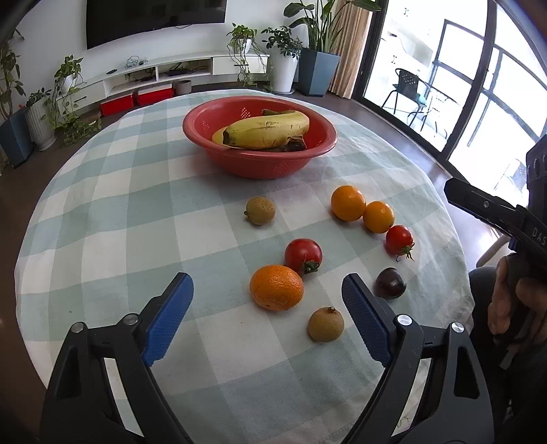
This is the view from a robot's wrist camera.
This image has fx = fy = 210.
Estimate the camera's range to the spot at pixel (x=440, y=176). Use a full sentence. The range from the camera to the spot at pixel (x=440, y=176) is 135.8 cm.
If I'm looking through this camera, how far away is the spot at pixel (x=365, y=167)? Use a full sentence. The picture puts the spot at pixel (x=365, y=167) at a depth of 29.7 cm.
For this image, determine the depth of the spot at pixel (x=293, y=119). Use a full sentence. The spot at pixel (x=293, y=119) is at a depth of 21.4 cm.
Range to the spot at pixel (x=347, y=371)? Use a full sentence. In camera coordinates, the spot at pixel (x=347, y=371) has a depth of 12.1 cm.
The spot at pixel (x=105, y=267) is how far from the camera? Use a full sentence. The spot at pixel (x=105, y=267) lies at roughly 14.9 cm from the camera.
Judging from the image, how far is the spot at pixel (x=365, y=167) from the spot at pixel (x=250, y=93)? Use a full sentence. In the real scene, the spot at pixel (x=365, y=167) and the spot at pixel (x=250, y=93) are separated by 35.3 cm, point to point.
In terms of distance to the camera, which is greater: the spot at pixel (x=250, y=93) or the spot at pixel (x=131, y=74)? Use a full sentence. Given the spot at pixel (x=250, y=93) and the spot at pixel (x=131, y=74), the farther one from the lens is the spot at pixel (x=131, y=74).
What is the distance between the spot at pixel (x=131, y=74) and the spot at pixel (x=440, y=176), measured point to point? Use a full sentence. In the real scene, the spot at pixel (x=131, y=74) and the spot at pixel (x=440, y=176) are separated by 294.6 cm, point to point.
